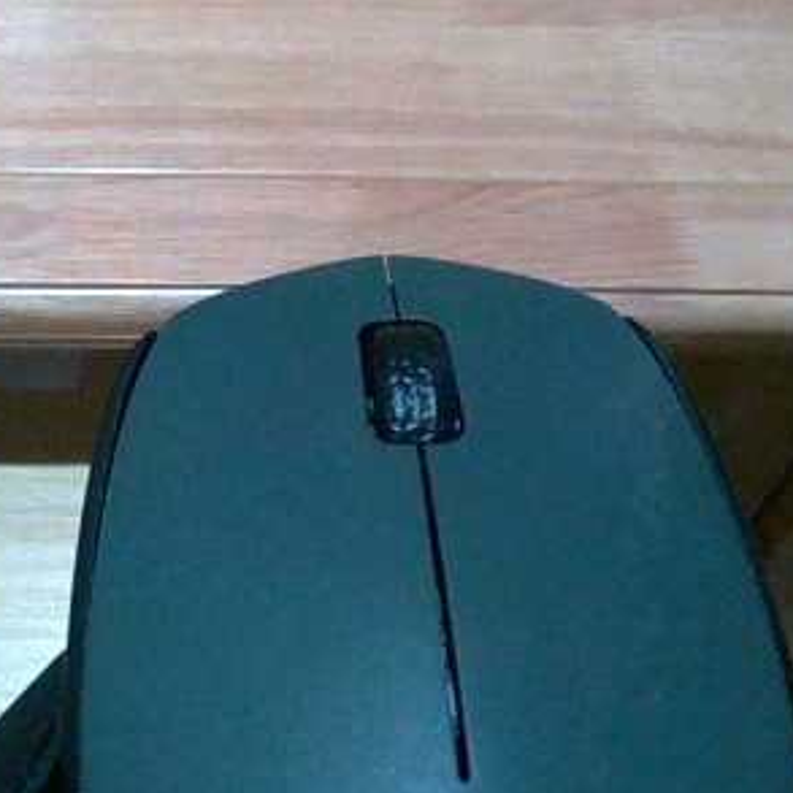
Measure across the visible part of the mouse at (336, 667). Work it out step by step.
Actual span ~ 5.4 cm
Opposite edges: (69, 667), (786, 667)
Apparent span = 786 - 69 = 717 px
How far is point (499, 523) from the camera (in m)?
0.09
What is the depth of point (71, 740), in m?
0.08
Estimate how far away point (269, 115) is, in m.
0.26
